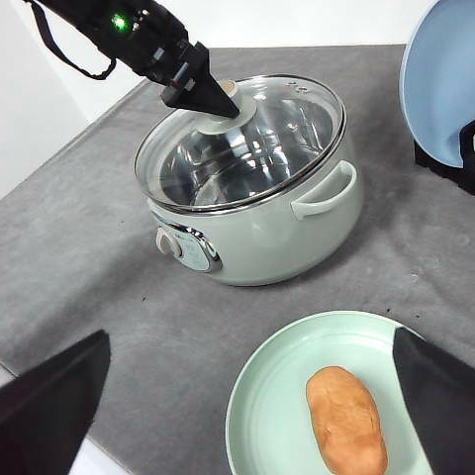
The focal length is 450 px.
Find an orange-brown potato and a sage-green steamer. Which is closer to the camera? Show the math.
Orange-brown potato: pixel (345, 421), depth ≈ 33.9 cm
Sage-green steamer: pixel (263, 228), depth ≈ 43.5 cm
Depths: 33.9 < 43.5
Closer to the camera: orange-brown potato
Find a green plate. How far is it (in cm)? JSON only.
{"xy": [267, 396], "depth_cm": 42.0}
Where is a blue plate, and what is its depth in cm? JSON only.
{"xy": [470, 60], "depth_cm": 50.9}
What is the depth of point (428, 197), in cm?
53.7
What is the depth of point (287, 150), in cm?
57.7
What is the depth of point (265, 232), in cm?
43.8
